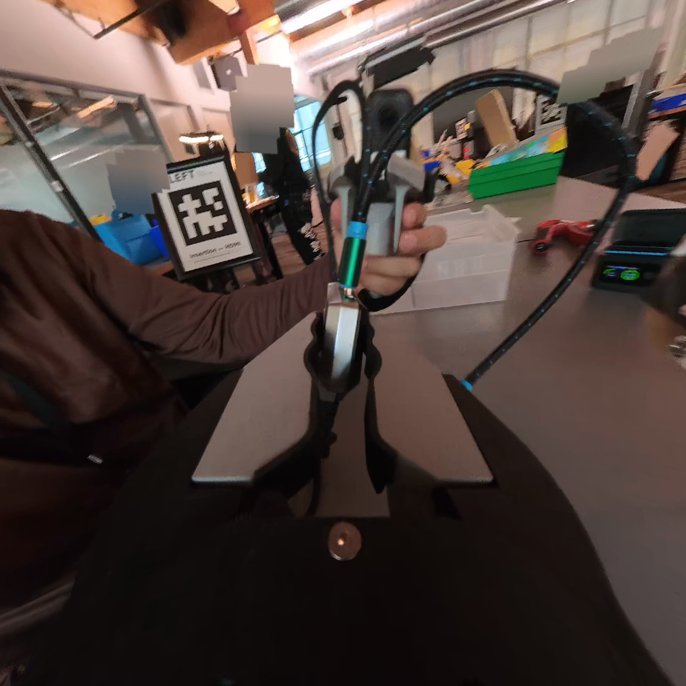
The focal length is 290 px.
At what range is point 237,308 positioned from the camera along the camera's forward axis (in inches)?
15.80

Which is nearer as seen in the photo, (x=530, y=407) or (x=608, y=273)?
(x=530, y=407)

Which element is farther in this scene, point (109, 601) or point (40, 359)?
point (40, 359)

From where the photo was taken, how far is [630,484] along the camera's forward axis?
0.644 feet

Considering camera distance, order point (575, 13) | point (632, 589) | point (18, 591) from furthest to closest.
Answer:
point (575, 13) > point (18, 591) > point (632, 589)

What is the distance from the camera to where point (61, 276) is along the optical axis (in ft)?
1.141

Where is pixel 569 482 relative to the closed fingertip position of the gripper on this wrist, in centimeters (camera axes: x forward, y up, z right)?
(5.3, -11.4, 16.2)

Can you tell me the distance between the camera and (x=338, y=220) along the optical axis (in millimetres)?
221

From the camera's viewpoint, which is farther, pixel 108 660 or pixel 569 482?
pixel 569 482

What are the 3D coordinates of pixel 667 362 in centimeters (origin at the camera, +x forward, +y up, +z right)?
(27.3, -1.8, 30.8)

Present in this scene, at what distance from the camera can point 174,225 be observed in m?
0.812

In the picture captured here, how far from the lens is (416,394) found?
3.39 inches

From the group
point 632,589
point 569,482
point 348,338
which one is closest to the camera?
point 348,338

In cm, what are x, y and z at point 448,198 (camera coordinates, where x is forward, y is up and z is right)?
(125.1, 63.0, 45.9)

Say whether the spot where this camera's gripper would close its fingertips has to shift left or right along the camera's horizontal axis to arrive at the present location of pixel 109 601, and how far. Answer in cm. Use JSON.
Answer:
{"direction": "left", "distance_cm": 3.6}

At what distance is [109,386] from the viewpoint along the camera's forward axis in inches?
14.61

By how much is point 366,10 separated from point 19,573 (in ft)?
23.940

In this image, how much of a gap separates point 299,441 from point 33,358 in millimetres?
418

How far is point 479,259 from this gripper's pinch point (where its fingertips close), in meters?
0.327

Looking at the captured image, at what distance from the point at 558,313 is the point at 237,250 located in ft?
2.589

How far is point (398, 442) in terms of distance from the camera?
2.81 inches

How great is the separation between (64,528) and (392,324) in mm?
463

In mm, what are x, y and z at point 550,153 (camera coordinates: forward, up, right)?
(952, 628, 686)

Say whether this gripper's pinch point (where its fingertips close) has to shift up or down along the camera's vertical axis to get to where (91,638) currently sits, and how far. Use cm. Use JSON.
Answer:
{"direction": "down", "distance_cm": 5.5}

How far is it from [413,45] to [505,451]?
181.8cm

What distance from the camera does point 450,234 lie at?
577 mm

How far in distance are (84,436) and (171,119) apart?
5859 millimetres
